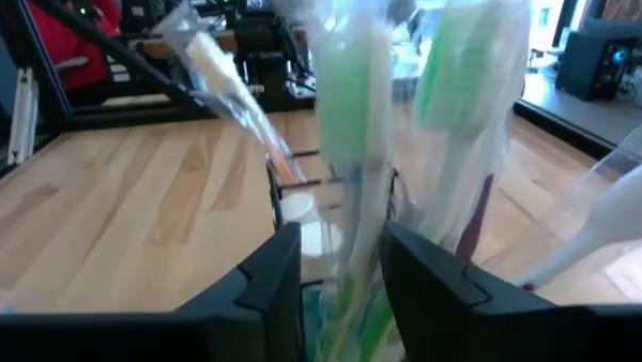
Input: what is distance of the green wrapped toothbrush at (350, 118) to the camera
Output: 8.7 centimeters
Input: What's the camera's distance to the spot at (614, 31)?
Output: 253.4 centimeters
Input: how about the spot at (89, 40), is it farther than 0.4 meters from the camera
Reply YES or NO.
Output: YES
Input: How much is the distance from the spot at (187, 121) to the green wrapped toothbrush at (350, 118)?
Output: 54.1 centimeters
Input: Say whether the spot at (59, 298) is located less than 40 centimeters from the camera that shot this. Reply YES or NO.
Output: YES
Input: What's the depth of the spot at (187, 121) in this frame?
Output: 57.0 centimeters
